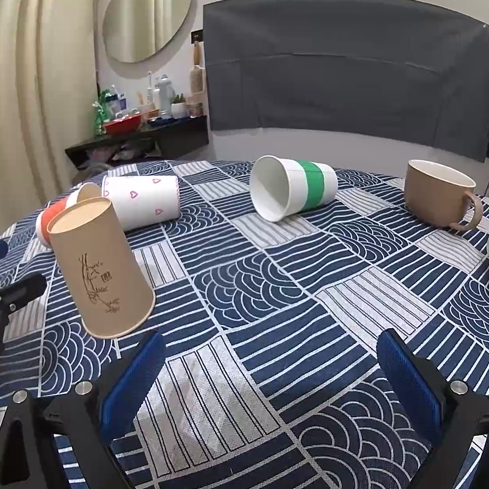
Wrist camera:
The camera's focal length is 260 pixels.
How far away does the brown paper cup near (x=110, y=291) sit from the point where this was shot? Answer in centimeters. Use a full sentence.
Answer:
The distance from the camera to the brown paper cup near (x=110, y=291) is 15.1 cm.
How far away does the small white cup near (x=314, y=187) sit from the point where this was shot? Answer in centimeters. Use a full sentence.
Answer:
The distance from the camera to the small white cup near (x=314, y=187) is 28.4 cm.
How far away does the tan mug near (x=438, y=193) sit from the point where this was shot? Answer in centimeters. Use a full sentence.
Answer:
The distance from the camera to the tan mug near (x=438, y=193) is 25.6 cm.
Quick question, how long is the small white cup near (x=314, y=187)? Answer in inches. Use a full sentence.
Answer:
The longest visible dimension of the small white cup near (x=314, y=187) is 4.1 in.
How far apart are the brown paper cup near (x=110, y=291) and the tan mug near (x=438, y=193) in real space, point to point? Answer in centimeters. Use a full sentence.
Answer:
The straight-line distance between the brown paper cup near (x=110, y=291) and the tan mug near (x=438, y=193) is 33.7 cm.
